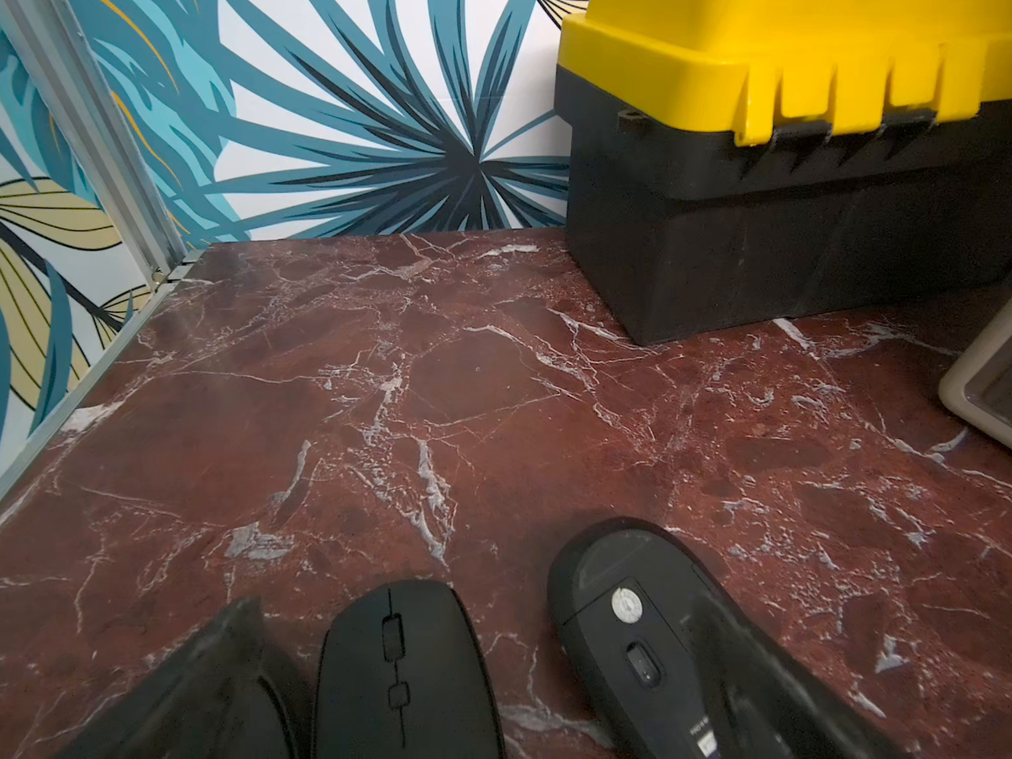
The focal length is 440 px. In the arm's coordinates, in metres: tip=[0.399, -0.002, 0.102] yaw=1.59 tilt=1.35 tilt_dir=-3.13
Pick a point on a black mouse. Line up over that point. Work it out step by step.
Black mouse: at (403, 700)
Spot straight below the gripper: (476, 709)
Offset right in the image ≈ -0.023 m
Offset up in the image ≈ 0.003 m
Image right, in the arm's axes = (cos(yaw), sin(yaw)) = (cos(1.59), sin(1.59)) = (-0.019, 1.000)
Image up, in the arm's axes = (-sin(yaw), cos(yaw)) = (-1.000, -0.019)
Move = offset right × image right + offset up × image up = -0.023 × (-0.019, 1.000) + 0.003 × (-1.000, -0.019) = (-0.003, -0.023) m
New position = tip + move = (0.399, -0.002) + (-0.003, -0.023) = (0.396, -0.025) m
Distance to move = √((-0.003)² + (-0.023)²) = 0.023 m
Already lined up (within 0.02 m)? 0.023 ≥ 0.02, so no
